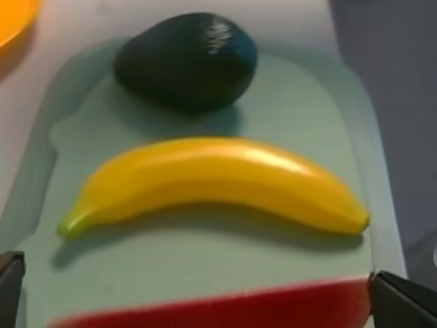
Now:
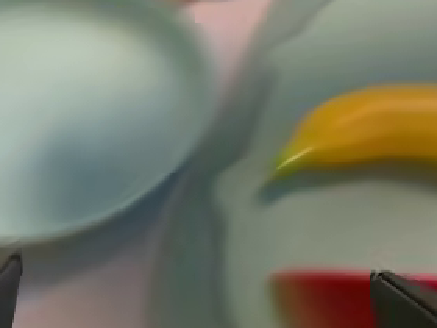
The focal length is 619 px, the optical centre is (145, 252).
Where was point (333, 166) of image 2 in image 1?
[118, 222]
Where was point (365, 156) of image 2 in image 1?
[144, 209]
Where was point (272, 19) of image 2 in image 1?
[50, 101]
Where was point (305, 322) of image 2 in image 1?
out of view
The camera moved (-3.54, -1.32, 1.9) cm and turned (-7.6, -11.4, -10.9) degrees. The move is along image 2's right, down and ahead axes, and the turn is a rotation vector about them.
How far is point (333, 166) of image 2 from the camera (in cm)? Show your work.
In image 1: (118, 222)
Lens distortion: small
Without the rotation = (118, 222) rotated by (7.6, 11.4, 10.9) degrees = (256, 145)
Parallax in x = 256 - 333 = -77 px
Pixels from centre = 256 - 145 = 111 px
Depth = (focal length * move right - pixels from centre * move ahead) / parallax = (619 * (-3.54) - 111 * 1.9) / (-77) = (-2191.26 - 210.9) / (-77) = -2402.16 / (-77) = 31.2 cm
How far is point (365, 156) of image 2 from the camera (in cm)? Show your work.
In image 1: (144, 209)
Lens distortion: small
Without the rotation = (144, 209) rotated by (7.6, 11.4, 10.9) degrees = (286, 136)
Parallax in x = 286 - 365 = -79 px
Pixels from centre = 286 - 145 = 141 px
Depth = (focal length * move right - pixels from centre * move ahead) / parallax = (619 * (-3.54) - 141 * 1.9) / (-79) = (-2191.26 - 267.9) / (-79) = -2459.16 / (-79) = 31.1 cm
